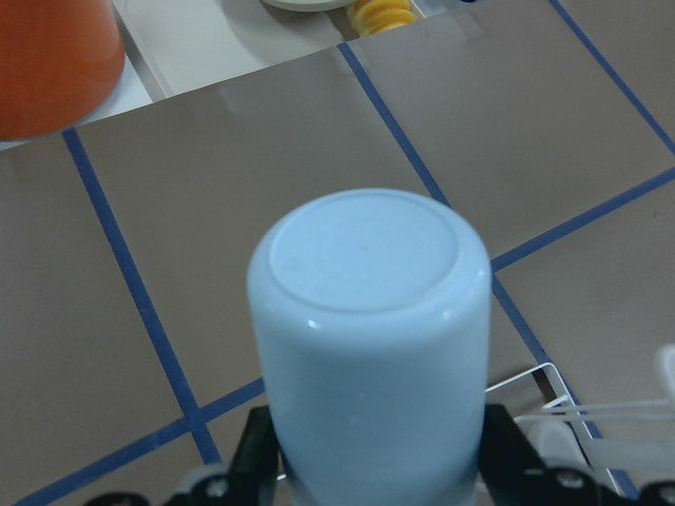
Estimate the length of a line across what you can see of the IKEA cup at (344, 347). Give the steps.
True span ≈ 5.4 cm
Edges: (257, 347), (488, 347)
Span in the image = 488 - 257 = 231 px
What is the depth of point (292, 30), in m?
0.531
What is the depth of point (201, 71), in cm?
49.5
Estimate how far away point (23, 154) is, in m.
0.361
